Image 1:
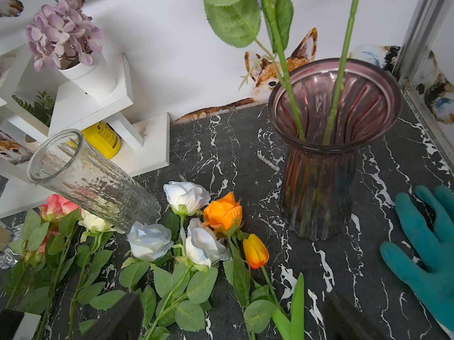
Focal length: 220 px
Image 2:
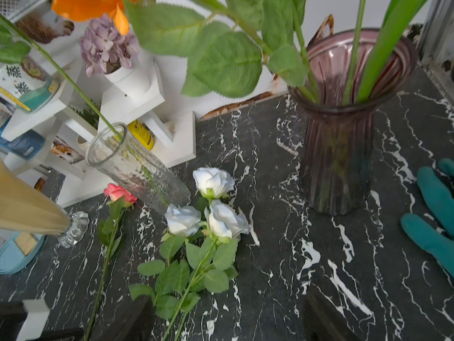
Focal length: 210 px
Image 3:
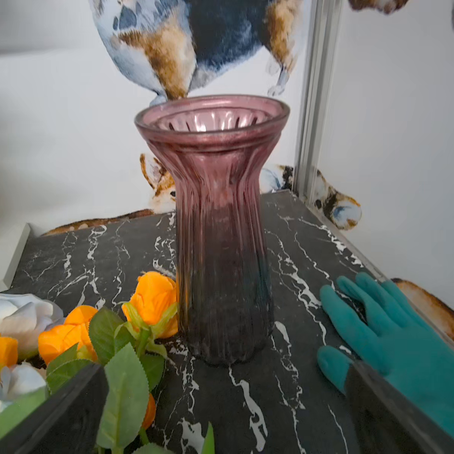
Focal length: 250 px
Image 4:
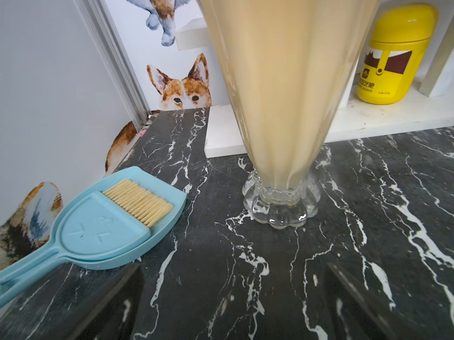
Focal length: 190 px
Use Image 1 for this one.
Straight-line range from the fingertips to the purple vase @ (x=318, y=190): 16.5 cm.
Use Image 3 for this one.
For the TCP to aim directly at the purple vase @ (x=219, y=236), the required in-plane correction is 0.7 cm left and 0.2 cm up.
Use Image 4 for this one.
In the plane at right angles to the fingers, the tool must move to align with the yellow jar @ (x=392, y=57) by 23.2 cm right and 9.6 cm up.
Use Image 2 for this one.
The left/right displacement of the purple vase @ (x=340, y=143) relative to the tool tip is 11.6 cm right.
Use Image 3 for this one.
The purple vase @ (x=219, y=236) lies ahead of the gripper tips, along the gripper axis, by 10.0 cm.
